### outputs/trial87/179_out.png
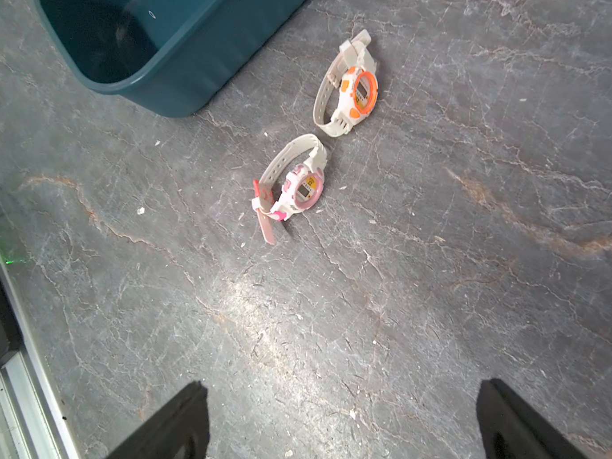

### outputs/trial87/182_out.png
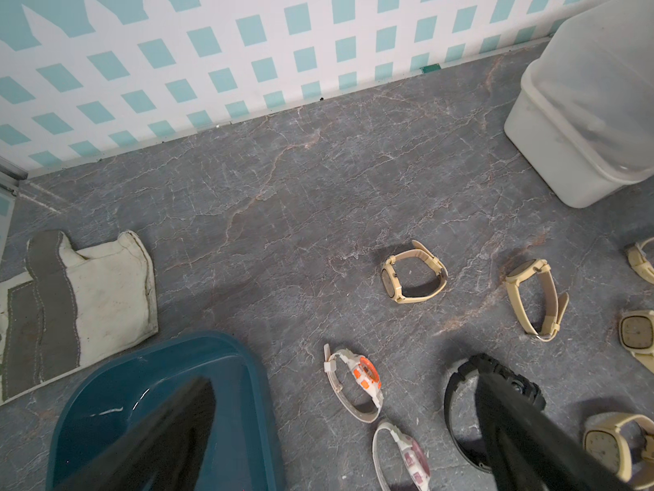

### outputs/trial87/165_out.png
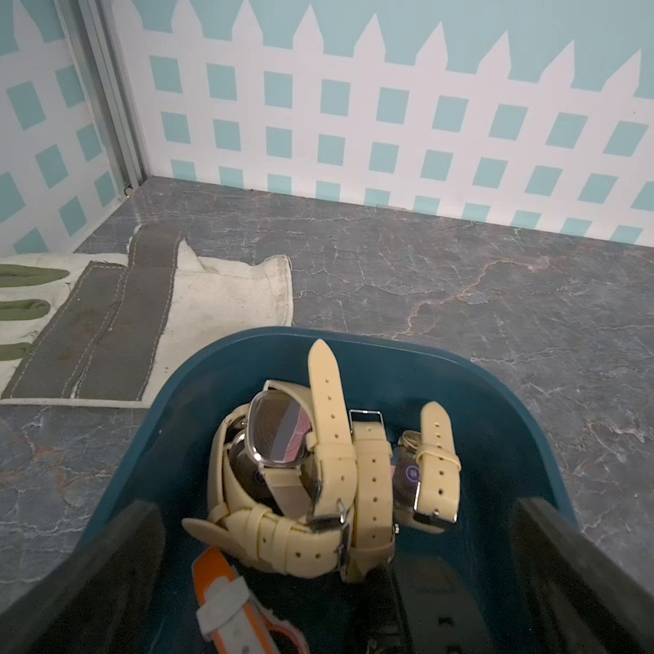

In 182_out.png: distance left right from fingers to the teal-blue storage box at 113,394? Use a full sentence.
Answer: The TCP must translate sideways to align with the teal-blue storage box at 113,394, by 209 mm left.
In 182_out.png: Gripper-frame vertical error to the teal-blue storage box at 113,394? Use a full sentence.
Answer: The vertical component of the teal-blue storage box at 113,394's offset from the gripper axis, in the wrist image, is 147 mm down.
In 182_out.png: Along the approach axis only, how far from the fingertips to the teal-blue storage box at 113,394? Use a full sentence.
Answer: Depth-wise, along the approach, the teal-blue storage box at 113,394 lies in front of the fingers by 102 mm.
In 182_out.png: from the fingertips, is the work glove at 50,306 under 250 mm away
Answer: No.
